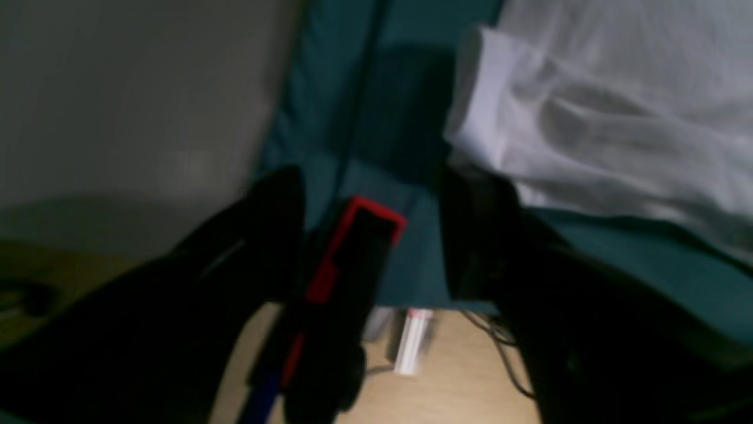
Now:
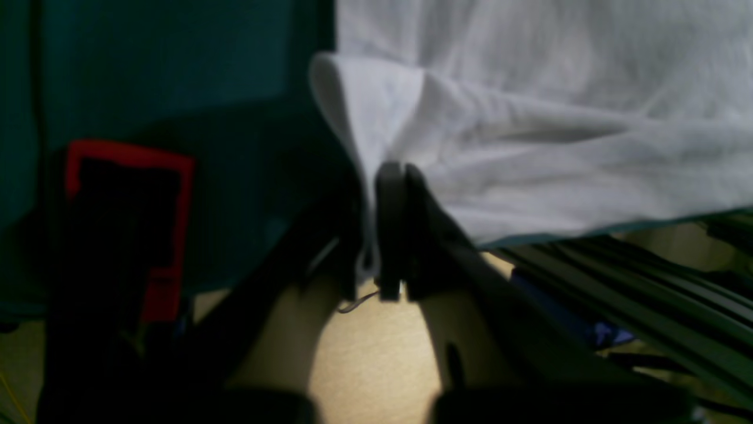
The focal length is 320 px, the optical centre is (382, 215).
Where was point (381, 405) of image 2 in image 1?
out of view
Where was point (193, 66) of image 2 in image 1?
[410, 179]
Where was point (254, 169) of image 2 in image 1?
[422, 241]
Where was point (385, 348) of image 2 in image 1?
out of view
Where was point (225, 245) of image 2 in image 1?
[390, 286]
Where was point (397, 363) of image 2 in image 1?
out of view
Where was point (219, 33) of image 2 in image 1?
[429, 165]
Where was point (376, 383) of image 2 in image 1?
out of view
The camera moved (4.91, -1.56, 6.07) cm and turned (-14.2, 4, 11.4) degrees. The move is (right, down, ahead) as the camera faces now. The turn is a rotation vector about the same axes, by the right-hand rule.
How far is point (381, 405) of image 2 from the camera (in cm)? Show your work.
Same point in image 1: out of view, so can't triangulate
Depth ≈ 110.2 cm
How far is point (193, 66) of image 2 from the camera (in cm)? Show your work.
Same point in image 1: (410, 179)
Lens distortion: small
Without the rotation = (410, 179) rotated by (14.2, -4, -11.4) degrees = (372, 92)
Shift in x = 372 - 193 = 179 px
Pixels from centre = 372 - 382 = -10 px
Depth = (focal length × move right - pixels from centre × move ahead) / shift = (320 × 4.91 - (-10) × 6.07) / 179 = (1571.2 - (-60.7)) / 179 = 1631.9 / 179 = 9.1 cm
